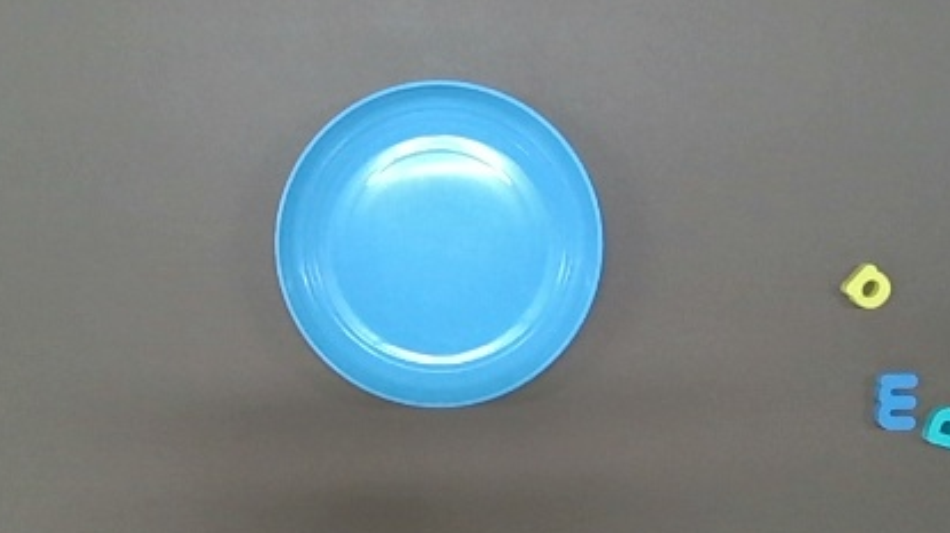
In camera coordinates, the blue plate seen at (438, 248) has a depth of 55.6 centimetres.
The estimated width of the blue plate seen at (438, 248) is 19.9 centimetres.
